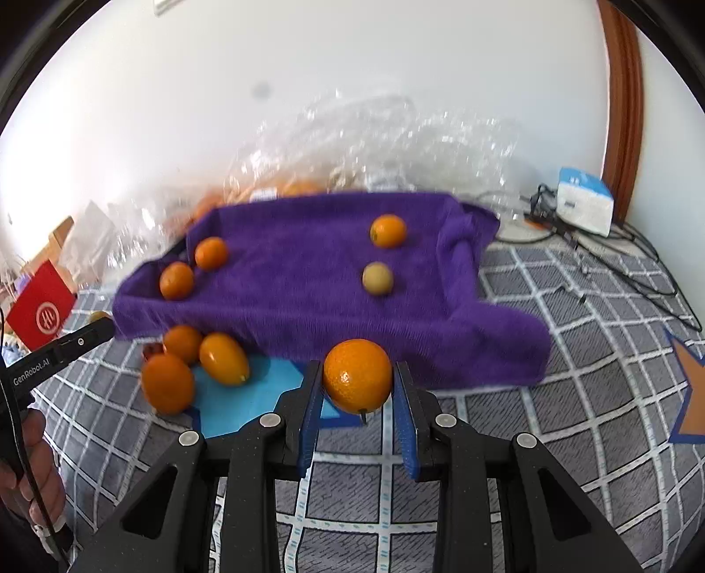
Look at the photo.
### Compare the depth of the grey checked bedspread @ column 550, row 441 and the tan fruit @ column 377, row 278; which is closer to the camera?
the grey checked bedspread

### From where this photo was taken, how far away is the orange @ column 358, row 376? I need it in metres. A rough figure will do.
~0.10 metres

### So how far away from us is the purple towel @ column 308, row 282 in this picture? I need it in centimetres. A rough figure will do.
~23 centimetres

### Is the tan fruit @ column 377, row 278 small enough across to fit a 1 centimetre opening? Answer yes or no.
no

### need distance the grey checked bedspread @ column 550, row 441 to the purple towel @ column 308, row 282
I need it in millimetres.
~218 millimetres

